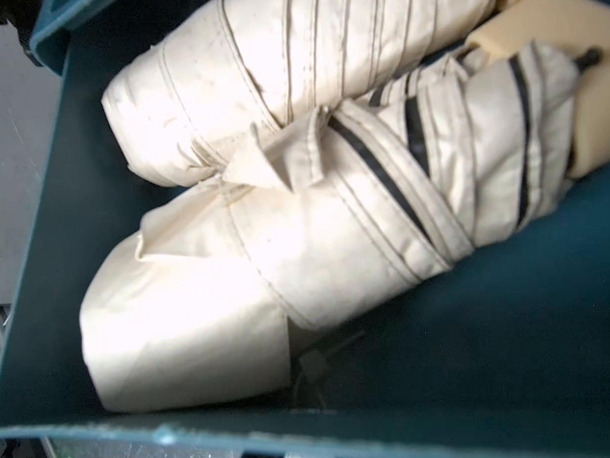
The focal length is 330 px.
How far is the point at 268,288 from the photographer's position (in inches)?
3.03

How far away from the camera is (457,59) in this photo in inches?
3.16

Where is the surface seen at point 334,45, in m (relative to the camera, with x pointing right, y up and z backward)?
(0.009, 0.049, -0.097)

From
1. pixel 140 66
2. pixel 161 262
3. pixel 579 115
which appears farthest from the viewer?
pixel 140 66

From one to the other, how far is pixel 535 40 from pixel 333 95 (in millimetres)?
51

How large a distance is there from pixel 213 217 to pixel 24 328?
3.12 inches

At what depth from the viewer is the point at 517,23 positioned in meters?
0.078

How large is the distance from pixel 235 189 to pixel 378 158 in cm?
3.7

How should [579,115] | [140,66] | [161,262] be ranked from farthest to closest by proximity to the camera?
[140,66], [161,262], [579,115]

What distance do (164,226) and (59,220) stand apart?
57mm

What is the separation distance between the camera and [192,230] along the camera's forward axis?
0.089 m

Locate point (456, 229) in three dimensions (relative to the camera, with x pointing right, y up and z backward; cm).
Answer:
(3.2, 0.0, -6.9)

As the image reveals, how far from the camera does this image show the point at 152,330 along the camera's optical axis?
8.5 cm

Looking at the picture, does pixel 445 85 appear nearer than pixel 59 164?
Yes

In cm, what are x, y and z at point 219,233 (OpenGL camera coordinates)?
(-2.1, -0.1, -8.3)

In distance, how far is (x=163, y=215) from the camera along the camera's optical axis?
0.099 meters

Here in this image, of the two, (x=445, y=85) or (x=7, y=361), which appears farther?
(x=7, y=361)

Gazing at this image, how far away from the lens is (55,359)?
0.115 m

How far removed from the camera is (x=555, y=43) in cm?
7.2

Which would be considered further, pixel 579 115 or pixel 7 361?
pixel 7 361

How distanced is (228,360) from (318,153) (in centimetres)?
5.1

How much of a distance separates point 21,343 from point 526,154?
15.1cm

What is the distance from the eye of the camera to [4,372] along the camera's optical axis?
10.5 centimetres
